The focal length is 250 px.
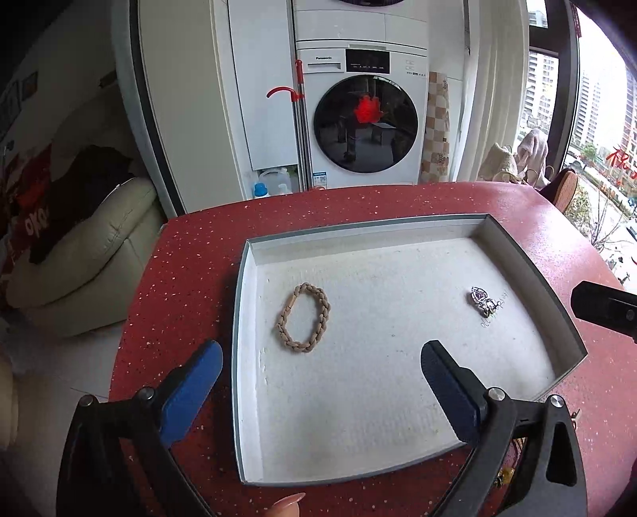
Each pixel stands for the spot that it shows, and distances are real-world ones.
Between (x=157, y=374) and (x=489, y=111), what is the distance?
1.35m

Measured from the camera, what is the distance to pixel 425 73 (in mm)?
770

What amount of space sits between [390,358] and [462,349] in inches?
2.51

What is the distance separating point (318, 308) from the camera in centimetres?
21.3

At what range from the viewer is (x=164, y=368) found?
0.18 meters

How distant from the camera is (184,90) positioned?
20.86 inches

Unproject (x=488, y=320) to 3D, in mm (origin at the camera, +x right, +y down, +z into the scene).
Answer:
(156, 45, 188)

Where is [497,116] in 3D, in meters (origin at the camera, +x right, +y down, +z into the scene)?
(0.783, -0.695, 0.711)

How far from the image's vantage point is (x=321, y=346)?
0.19m

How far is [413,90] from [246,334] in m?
1.20

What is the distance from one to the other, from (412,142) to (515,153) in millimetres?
547

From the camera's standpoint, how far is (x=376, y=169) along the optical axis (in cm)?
112.8

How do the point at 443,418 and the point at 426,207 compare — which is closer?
the point at 443,418

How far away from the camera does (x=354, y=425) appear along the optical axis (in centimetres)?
14.3

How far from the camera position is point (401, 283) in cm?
22.7

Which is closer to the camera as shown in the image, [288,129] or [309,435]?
[309,435]

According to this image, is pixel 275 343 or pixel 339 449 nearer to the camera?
pixel 339 449

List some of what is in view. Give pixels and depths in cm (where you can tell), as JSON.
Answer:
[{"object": "cream sofa", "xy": [80, 255]}, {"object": "tan braided bracelet", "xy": [303, 317]}, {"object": "shallow white tray", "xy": [247, 302], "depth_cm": 20.2}, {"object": "washing machine", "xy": [358, 123], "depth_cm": 95.0}, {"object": "silver heart pendant", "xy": [482, 298], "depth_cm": 19.8}]
